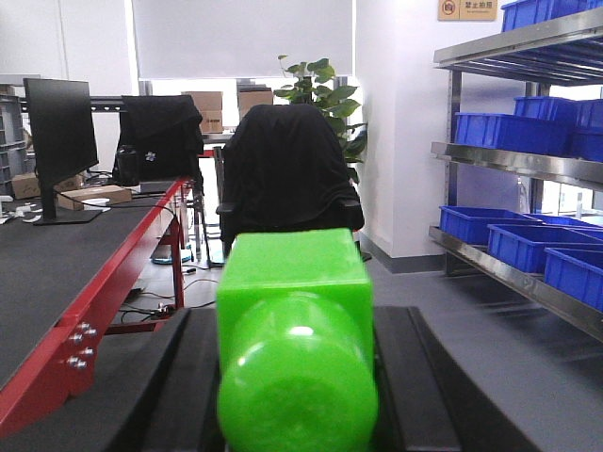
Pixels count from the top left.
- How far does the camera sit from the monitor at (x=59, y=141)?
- Roughly 1.4 metres from the viewpoint.
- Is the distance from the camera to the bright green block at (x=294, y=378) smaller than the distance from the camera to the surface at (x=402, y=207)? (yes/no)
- Yes
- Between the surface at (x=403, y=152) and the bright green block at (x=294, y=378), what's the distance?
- Somewhere around 2.9 metres.
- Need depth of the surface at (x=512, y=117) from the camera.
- About 2.2 metres from the camera.
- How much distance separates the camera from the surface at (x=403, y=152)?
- The camera is 2.9 metres from the surface at (x=403, y=152).
